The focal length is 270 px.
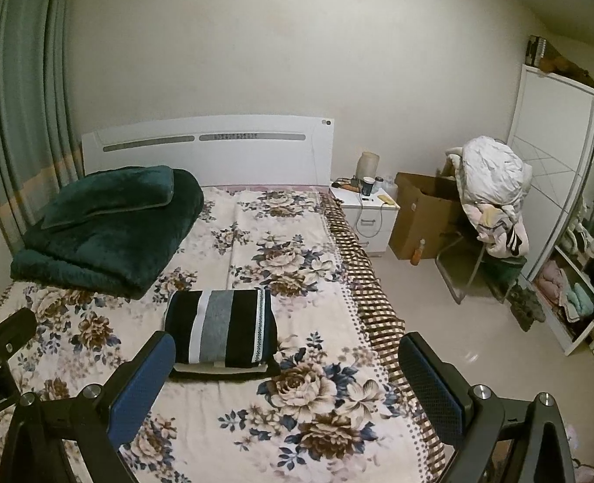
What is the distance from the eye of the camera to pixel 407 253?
200.7 cm

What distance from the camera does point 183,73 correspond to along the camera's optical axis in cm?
133.3

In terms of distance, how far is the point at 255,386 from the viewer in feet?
2.14

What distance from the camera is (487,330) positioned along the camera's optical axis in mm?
1489

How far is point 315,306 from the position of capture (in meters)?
0.91

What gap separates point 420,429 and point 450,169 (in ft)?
5.89

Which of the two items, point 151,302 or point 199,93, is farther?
point 199,93

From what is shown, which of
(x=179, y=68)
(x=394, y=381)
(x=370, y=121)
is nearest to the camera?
(x=394, y=381)

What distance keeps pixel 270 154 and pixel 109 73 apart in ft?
4.23

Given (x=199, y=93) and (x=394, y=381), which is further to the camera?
(x=199, y=93)

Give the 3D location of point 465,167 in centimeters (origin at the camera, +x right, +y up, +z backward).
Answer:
(110.7, 49.6, -146.6)

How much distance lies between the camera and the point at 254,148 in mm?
1662

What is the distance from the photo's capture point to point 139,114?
139.9 centimetres

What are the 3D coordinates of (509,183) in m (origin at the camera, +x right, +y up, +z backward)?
(1.379, 0.398, -1.305)

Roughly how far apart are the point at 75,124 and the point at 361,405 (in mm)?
2274

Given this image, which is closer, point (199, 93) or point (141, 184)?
point (141, 184)

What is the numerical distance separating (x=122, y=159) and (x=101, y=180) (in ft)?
2.10

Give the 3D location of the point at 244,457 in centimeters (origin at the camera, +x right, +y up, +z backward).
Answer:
(-12.2, -51.8, -47.9)

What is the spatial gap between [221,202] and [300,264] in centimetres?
67.3

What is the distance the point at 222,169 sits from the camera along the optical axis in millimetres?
1687

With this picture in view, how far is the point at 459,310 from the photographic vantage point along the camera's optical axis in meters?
1.64

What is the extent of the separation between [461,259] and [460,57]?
1.75 metres

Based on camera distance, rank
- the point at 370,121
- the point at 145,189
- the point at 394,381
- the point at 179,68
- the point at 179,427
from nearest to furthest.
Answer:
the point at 179,427 < the point at 394,381 < the point at 145,189 < the point at 179,68 < the point at 370,121
